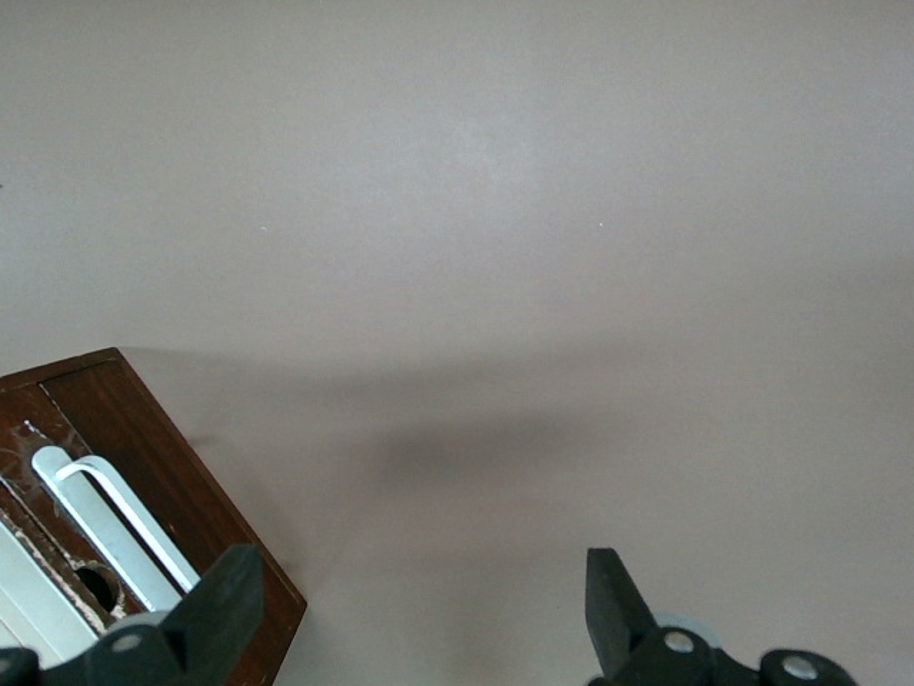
### Report the distance the long white bar handle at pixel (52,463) lies ahead of the fingertips along the gripper's heading.
0.249m

### In the photo, does the long white bar handle appear to the left of the hand? Answer yes or no.
yes

